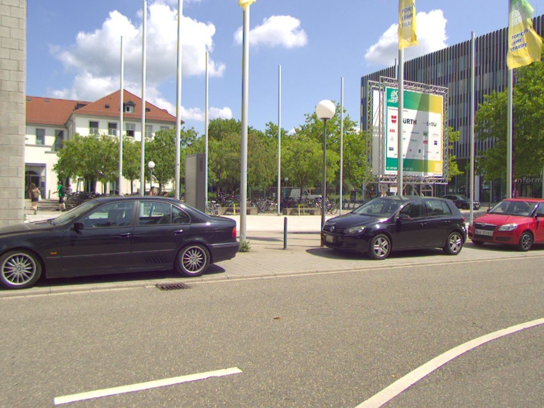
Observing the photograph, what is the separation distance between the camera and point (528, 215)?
13.6m

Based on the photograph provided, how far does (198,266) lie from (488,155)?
29.0 meters

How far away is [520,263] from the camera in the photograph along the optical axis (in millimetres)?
10460

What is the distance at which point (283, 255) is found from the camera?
10228 mm

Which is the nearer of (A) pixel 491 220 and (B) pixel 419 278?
(B) pixel 419 278

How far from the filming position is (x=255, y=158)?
34.1 metres

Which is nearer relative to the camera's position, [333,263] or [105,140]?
[333,263]

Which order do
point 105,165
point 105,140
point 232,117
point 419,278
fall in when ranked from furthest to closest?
point 232,117
point 105,165
point 105,140
point 419,278

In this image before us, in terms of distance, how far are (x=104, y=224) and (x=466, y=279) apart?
644cm

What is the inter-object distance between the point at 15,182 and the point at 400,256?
28.4 ft

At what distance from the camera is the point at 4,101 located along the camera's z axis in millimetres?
8102

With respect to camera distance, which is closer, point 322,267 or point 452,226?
point 322,267

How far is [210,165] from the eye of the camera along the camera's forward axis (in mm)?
35800

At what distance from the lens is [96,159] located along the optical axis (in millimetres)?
28090

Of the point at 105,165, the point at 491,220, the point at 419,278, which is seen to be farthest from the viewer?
the point at 105,165

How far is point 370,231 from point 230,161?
23.3 meters

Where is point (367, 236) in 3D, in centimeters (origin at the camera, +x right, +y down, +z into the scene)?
(226, 73, 1061)

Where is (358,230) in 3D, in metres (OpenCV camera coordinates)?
(2.03, 0.61, 10.58)

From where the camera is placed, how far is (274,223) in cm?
1927

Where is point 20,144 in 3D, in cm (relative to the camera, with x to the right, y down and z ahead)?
(-496, -112, 832)

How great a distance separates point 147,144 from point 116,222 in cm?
2549

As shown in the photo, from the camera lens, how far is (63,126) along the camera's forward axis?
68.0 metres

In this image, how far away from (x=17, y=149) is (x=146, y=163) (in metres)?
22.2
